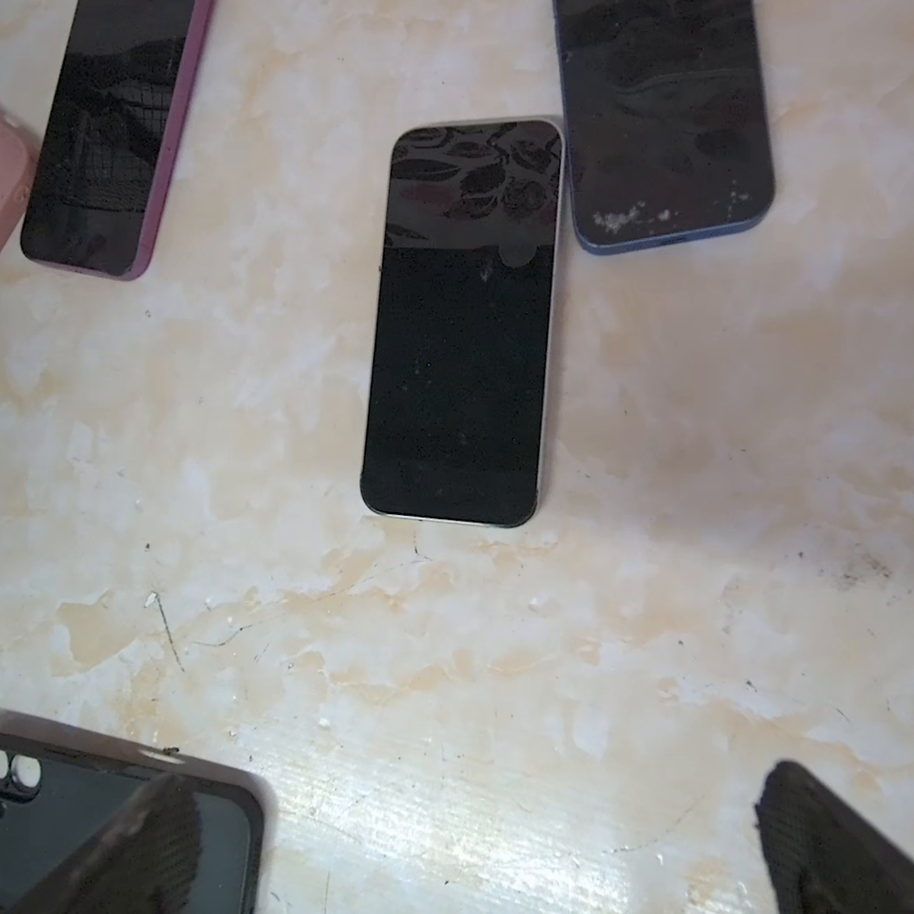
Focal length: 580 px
<question>To make the silver-edged phone at (460, 335) bump the blue phone at (667, 111) by a sideways shove, should the shove go rightward or leftward, as the camera sees it?</question>
<answer>rightward</answer>
<question>If a box is put right beside the silver-edged phone at (460, 335) on its left-hand side in the picture, is it horizontally closer to the blue phone at (667, 111) than the silver-edged phone at (460, 335) is?</question>
<answer>no</answer>
